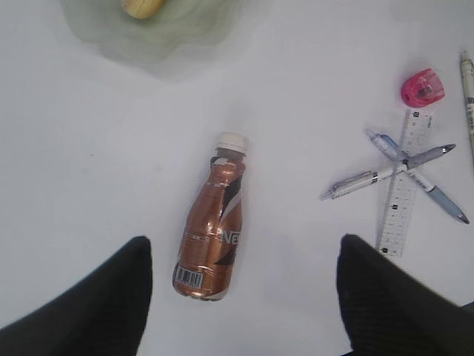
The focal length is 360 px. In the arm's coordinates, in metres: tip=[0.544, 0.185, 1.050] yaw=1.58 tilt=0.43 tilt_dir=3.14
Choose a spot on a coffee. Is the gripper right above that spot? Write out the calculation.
Coffee: pixel (215, 231)
Spot straight below the gripper: (239, 213)
Error right in the image ≈ -0.024 m
Error up in the image ≈ -0.016 m
Image right, in the arm's axes = (cos(yaw), sin(yaw)) = (cos(1.58), sin(1.58)) = (-0.009, 1.000)
Image up, in the arm's axes = (-sin(yaw), cos(yaw)) = (-1.000, -0.009)
Move = error right * image right + error up * image up = -0.024 * (-0.009, 1.000) + (-0.016) * (-1.000, -0.009) = (0.016, -0.024) m
Goal = tip + move = (0.544, 0.185) + (0.016, -0.024) = (0.560, 0.161) m
Distance to move = sqrt(0.016^2 + (-0.024)^2) = 0.029 m
Lined up (within 0.02 m)? 0.029 >= 0.02, so no
